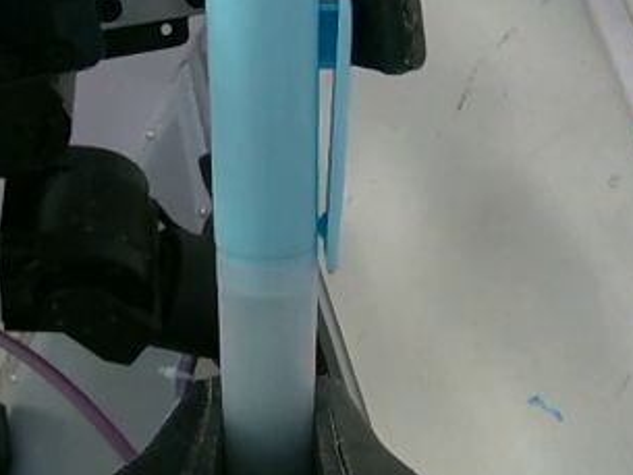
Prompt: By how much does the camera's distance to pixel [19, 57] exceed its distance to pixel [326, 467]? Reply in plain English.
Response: Around 6 centimetres deeper.

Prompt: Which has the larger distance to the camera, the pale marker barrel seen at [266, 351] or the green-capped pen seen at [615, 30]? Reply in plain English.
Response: The green-capped pen is farther.

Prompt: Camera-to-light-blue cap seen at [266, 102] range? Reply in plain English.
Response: It's roughly 10 centimetres from the lens.

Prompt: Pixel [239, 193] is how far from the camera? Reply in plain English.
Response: 11 centimetres, roughly.

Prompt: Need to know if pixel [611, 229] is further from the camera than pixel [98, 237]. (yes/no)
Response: No.

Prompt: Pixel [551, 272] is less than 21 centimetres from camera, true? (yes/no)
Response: No.

